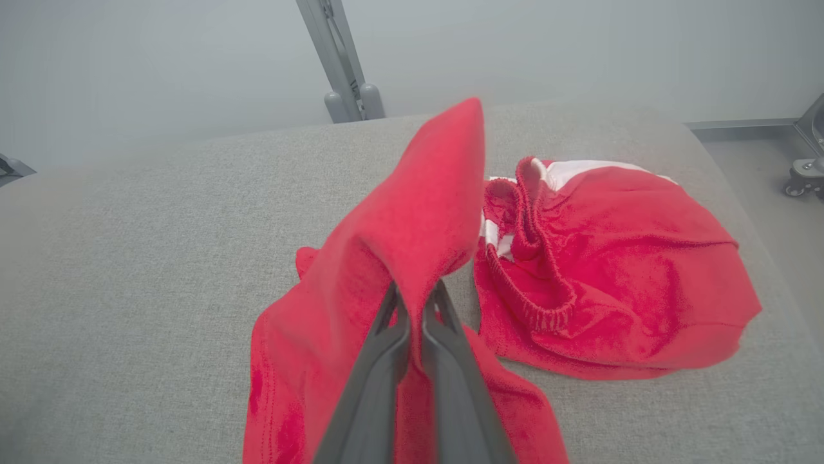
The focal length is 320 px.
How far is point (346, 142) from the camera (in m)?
0.38
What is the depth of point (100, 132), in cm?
72.7
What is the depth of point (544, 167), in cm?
23.6
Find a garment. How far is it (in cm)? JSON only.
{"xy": [616, 294], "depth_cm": 18.9}
